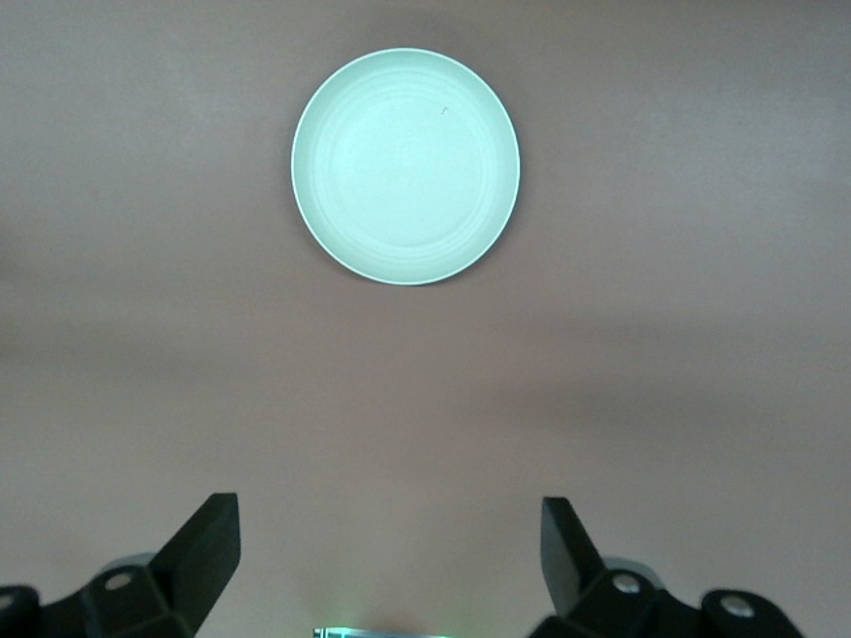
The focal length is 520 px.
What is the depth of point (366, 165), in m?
0.527
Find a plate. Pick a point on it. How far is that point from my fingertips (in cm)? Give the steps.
Where the fingertips would meet: at (395, 508), depth ~ 16.4 cm
Plate: at (406, 153), depth ~ 52.5 cm
Ahead = object depth - fingertip depth = 52.5 - 16.4 = 36.1 cm
Right of the fingertips ~ -1.2 cm
Down from the fingertips ~ -23.1 cm
Distance = sqrt(ahead**2 + right**2 + down**2) = sqrt(36.1**2 + (-1.2)**2 + (-23.1)**2) = 42.9 cm
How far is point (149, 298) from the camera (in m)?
0.562
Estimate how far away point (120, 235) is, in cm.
54.6
